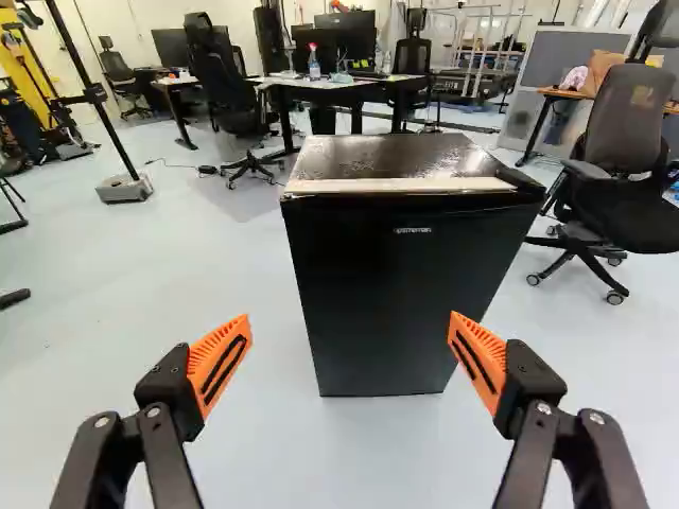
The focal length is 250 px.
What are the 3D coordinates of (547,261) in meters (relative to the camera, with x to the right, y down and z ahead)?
(1.206, -0.023, 1.527)

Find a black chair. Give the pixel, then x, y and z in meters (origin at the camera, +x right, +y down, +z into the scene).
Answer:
(218, 74), at (-0.906, -1.313, 1.717)

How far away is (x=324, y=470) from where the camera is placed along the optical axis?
0.778m

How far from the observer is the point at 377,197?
45.3cm

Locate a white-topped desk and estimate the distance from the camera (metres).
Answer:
(366, 86), 1.789 metres

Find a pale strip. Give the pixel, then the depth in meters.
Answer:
(398, 186), 0.475 meters

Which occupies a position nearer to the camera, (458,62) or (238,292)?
(238,292)

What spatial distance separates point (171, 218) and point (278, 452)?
1.972 m

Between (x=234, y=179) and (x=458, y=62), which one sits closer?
(x=234, y=179)

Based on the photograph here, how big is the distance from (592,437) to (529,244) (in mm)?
1922

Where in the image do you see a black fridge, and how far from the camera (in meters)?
(408, 298), 0.599 meters

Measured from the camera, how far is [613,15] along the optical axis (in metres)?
2.354

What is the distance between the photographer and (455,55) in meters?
4.930

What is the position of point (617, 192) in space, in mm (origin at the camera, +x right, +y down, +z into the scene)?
(1237, -336, 1133)

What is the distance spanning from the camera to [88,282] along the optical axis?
4.803ft

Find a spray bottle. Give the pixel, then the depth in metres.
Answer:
(315, 63), 2.056 metres

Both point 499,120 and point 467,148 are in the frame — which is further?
point 499,120

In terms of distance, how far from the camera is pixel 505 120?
3.081m

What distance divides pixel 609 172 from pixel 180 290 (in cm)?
227.7

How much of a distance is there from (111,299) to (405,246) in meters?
1.658

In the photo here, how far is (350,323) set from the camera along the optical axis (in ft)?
2.154

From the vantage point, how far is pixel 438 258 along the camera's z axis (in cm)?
52.1
